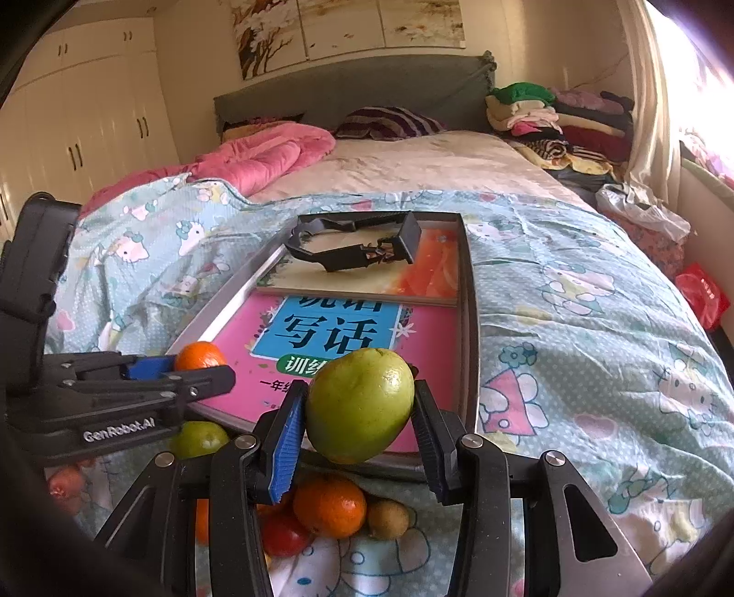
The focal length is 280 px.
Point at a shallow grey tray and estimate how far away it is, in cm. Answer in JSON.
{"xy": [393, 465], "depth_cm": 11.4}
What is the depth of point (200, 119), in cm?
187.5
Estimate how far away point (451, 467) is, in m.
0.070
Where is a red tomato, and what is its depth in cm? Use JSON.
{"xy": [286, 537], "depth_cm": 11.5}
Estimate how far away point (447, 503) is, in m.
0.066
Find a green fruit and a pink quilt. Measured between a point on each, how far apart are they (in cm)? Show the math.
Green fruit: at (360, 394), depth ≈ 9.7 cm
Pink quilt: at (274, 152), depth ≈ 80.3 cm
Offset across the image ≈ 64.1 cm
Depth offset = 80.3 - 9.7 = 70.6 cm
Straight-line distance = √(offset across the image² + depth offset²) = √(64.1² + 70.6²) = 95.4 cm
